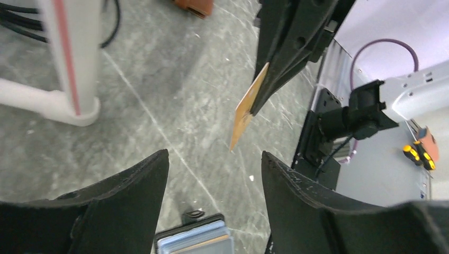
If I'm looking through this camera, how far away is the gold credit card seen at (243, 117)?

roughly 21.3 cm

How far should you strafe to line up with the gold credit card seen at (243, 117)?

right by 2.4 cm

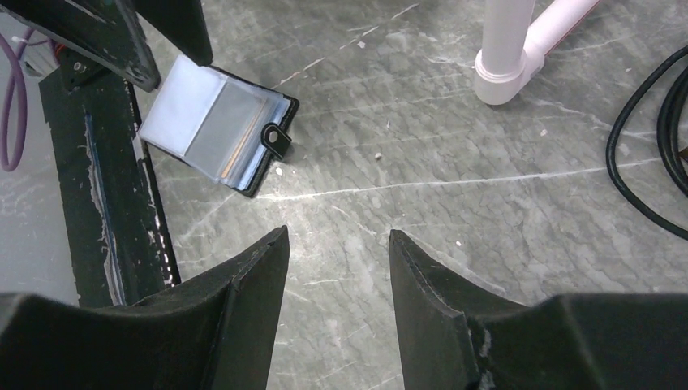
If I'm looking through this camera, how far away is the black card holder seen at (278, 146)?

roughly 31.0 cm

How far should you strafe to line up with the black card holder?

left by 5.8 cm

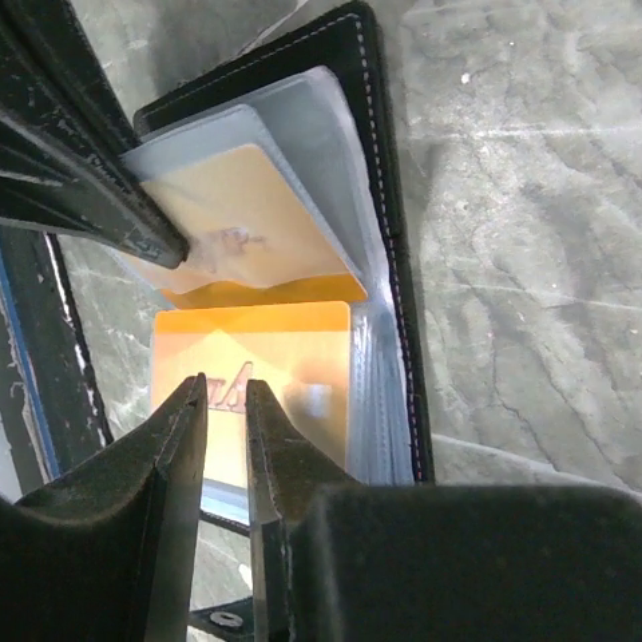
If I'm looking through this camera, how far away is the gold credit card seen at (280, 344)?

roughly 16.5 cm

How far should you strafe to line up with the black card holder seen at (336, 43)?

right by 2.9 cm

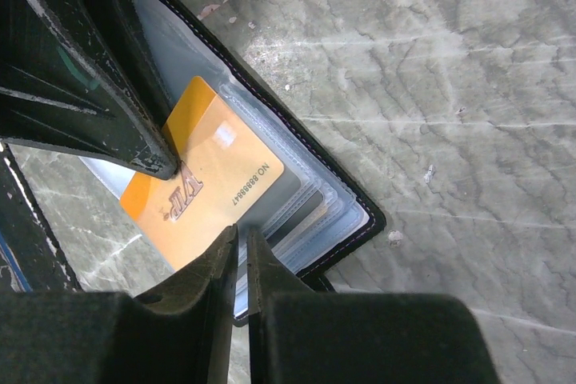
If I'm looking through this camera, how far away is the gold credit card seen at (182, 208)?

roughly 16.3 cm

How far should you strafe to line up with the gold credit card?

left by 2.8 cm

